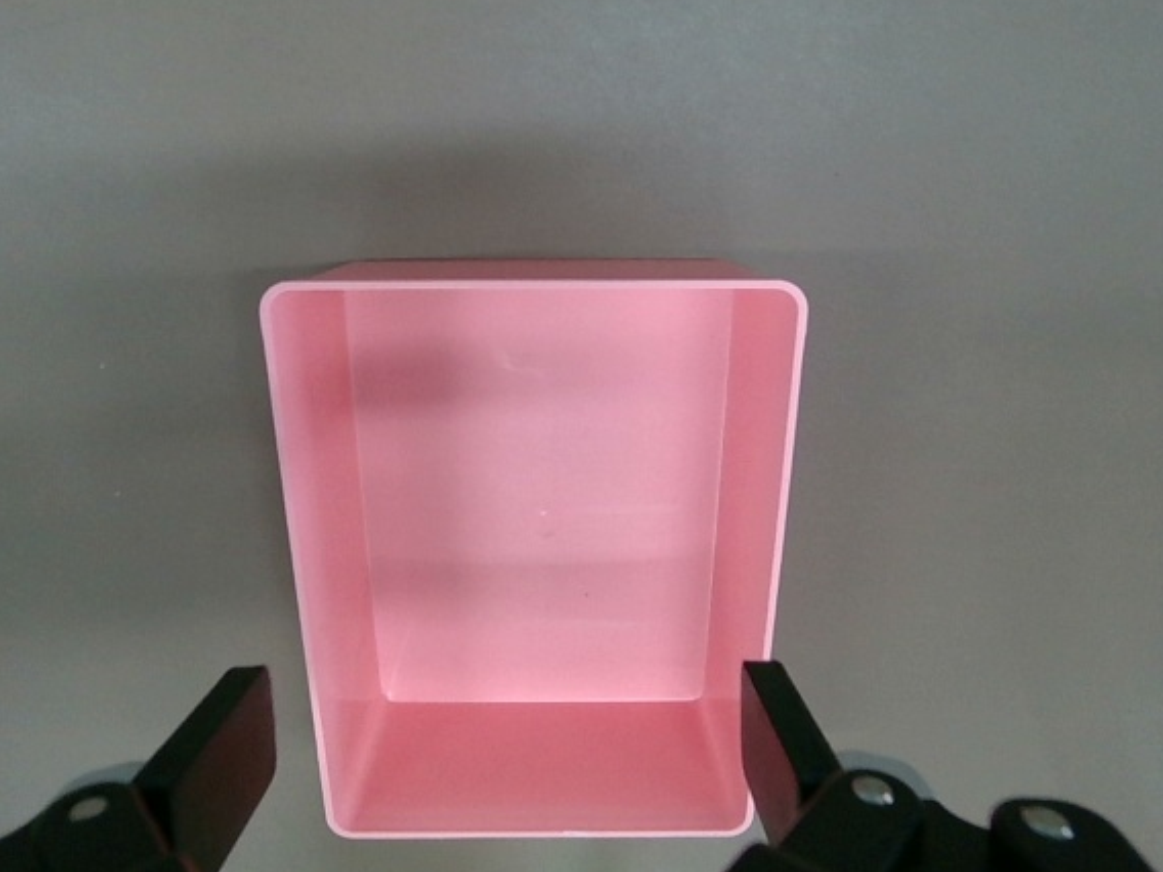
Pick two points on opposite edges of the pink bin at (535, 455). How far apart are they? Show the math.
Physical size ≈ 24.2 cm
Edges: (291, 548), (779, 548)
Size in the image = 779 − 291 = 488 px
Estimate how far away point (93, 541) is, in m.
0.496
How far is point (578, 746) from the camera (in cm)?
50.5
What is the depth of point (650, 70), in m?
0.404
